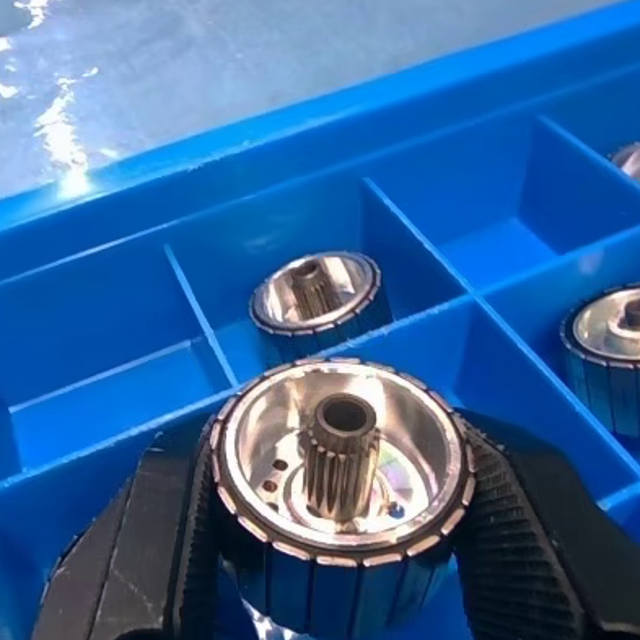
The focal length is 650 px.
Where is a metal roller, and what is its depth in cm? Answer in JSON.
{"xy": [339, 490], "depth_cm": 7.8}
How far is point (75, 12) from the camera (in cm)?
36.3
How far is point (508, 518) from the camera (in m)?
0.072
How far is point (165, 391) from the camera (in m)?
0.171
